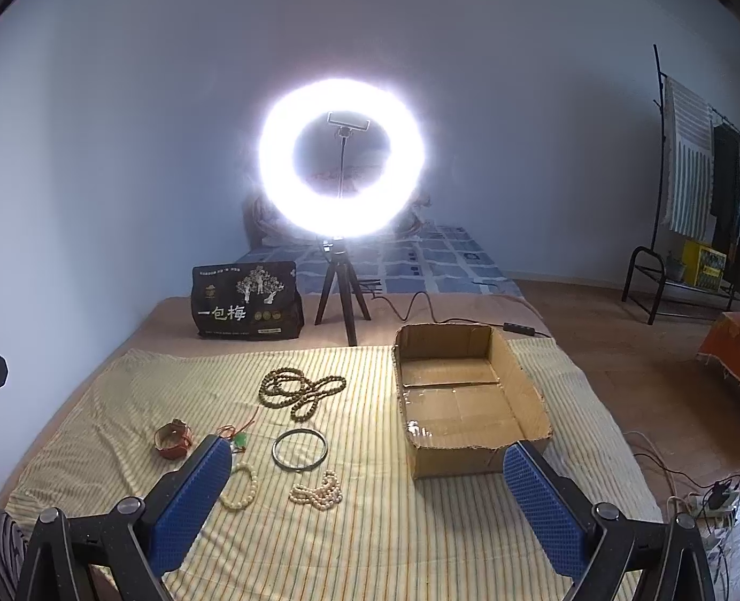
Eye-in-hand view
From the lens, the point at 315,134 is about 0.520 m away.
The point at 648,354 lies at roughly 1.100 m from the camera.
The point at 375,355 lies at roughly 0.576 m from the camera.
Seen from the camera, the point at 332,491 lies at a depth of 0.321 m.
